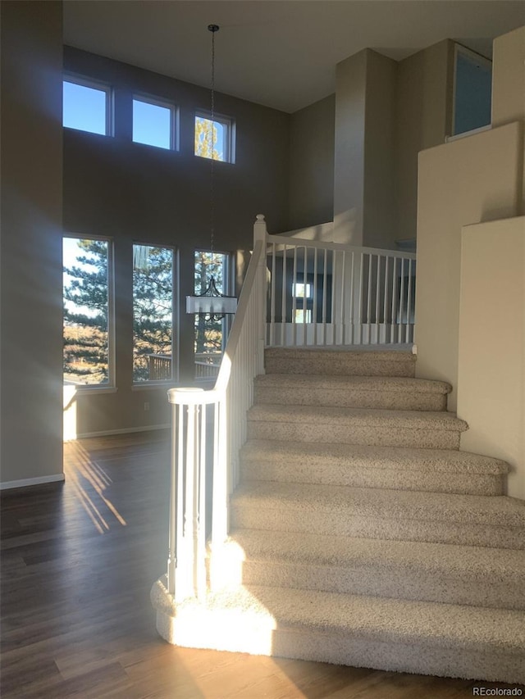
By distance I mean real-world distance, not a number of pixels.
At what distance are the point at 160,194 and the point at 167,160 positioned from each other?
56 centimetres

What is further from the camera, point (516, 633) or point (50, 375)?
point (50, 375)

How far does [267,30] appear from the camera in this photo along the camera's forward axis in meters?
6.43

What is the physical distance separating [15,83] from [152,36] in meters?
2.76

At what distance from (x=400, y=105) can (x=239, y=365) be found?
18.4 ft

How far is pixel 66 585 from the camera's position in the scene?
115 inches

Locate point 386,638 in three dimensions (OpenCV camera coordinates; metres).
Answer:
(0.55, 1.28, 2.24)

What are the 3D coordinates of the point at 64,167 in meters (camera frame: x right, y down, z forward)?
(-2.63, -2.42, 6.73)

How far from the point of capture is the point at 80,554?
331cm

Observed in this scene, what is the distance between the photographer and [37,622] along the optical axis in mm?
2553

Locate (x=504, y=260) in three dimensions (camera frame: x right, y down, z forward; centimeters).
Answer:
(147, -54, 307)

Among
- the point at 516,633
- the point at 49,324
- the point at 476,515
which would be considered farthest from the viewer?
the point at 49,324

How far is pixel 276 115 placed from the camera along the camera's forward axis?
8.88 m

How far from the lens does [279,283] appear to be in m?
8.88

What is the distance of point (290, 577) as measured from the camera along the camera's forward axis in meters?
2.58

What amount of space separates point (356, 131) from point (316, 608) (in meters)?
6.26

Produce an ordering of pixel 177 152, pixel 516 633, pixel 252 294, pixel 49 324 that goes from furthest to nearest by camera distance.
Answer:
pixel 177 152 > pixel 49 324 > pixel 252 294 > pixel 516 633

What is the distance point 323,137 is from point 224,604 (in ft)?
25.3

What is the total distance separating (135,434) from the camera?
23.7 ft

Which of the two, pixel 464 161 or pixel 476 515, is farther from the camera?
pixel 464 161

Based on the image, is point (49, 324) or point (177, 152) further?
point (177, 152)

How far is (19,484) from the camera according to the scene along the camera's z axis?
15.2ft

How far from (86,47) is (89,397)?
15.5 ft
